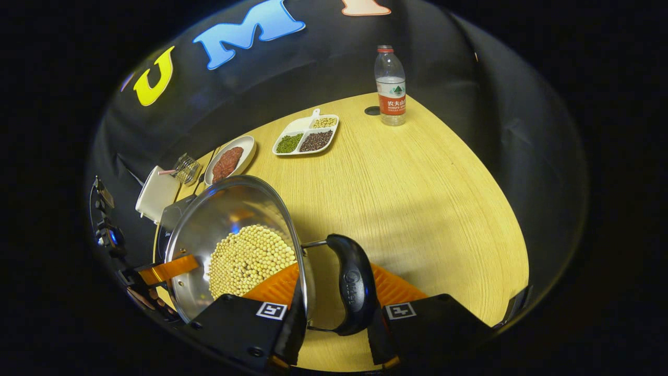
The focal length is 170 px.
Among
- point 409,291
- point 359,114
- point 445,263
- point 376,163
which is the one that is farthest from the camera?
point 359,114

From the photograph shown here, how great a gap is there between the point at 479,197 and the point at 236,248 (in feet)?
1.297

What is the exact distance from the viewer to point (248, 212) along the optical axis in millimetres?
210

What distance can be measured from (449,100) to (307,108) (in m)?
0.572

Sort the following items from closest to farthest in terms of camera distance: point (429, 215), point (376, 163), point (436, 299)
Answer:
point (436, 299) → point (429, 215) → point (376, 163)

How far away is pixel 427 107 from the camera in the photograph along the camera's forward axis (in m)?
0.517

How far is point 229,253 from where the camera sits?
0.203 metres

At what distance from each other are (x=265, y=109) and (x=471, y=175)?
0.655 m

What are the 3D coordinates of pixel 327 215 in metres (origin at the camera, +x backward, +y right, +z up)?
(-0.267, -0.013, -0.043)

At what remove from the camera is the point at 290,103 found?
0.509 m

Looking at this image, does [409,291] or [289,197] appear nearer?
[409,291]

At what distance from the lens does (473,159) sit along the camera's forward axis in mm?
244

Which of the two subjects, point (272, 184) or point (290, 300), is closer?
point (290, 300)

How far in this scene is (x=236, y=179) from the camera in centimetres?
17.8

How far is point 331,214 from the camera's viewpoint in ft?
0.874

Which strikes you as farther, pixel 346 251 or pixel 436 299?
pixel 346 251

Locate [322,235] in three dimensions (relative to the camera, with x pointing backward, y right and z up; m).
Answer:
(-0.248, -0.019, -0.074)

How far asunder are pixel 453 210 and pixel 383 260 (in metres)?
0.137

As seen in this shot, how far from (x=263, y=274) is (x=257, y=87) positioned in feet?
2.021

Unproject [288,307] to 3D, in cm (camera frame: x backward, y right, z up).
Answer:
(-6.9, -2.5, -7.1)

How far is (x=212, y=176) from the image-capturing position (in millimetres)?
432

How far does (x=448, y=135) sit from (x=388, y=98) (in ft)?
0.536

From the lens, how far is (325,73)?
1.410 ft
